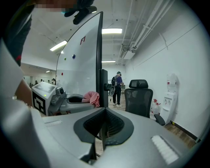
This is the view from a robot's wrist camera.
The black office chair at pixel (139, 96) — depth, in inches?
32.0 inches
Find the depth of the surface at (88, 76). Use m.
0.205 meters
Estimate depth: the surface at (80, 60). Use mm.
237 millimeters
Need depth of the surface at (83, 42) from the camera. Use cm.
23.5 centimeters
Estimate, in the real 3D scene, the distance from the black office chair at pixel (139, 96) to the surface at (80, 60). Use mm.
1040 millimeters
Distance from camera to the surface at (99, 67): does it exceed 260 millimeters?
no
